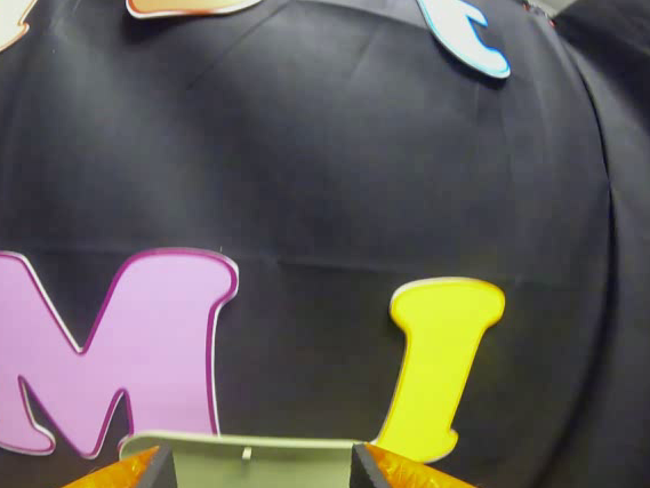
Find the depth of the spot at pixel x=408, y=237.
a) 239.7 cm
b) 132.1 cm
c) 40.1 cm
d) 72.8 cm
c) 40.1 cm
Find the depth of the spot at pixel x=201, y=400.
a) 34.1 cm
b) 21.1 cm
a) 34.1 cm
Find the depth of the spot at pixel x=25, y=276.
a) 48.5 cm
b) 28.6 cm
b) 28.6 cm
Find the depth of the spot at pixel x=275, y=270.
a) 36.3 cm
b) 52.2 cm
c) 75.2 cm
a) 36.3 cm
